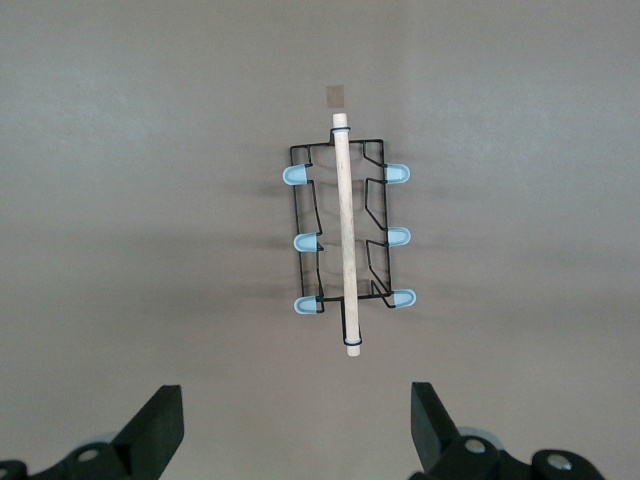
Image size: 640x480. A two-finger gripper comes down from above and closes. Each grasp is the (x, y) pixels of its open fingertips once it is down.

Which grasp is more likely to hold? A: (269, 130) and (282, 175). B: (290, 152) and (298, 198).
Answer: B

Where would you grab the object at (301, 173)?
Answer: [[278, 178], [315, 172]]

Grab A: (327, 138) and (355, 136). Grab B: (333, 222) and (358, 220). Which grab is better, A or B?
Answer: B

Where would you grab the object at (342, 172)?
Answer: [[332, 240], [362, 238]]

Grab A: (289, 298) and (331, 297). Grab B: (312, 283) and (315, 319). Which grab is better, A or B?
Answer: B

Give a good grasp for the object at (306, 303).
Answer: [[310, 287], [310, 316]]

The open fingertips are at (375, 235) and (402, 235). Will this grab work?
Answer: No

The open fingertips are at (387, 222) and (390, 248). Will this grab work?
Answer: Yes

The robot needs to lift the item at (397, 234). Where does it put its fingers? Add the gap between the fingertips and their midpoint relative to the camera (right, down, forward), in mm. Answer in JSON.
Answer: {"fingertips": [[396, 220], [396, 249]], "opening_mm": 42, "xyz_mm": [105, -13, 557]}

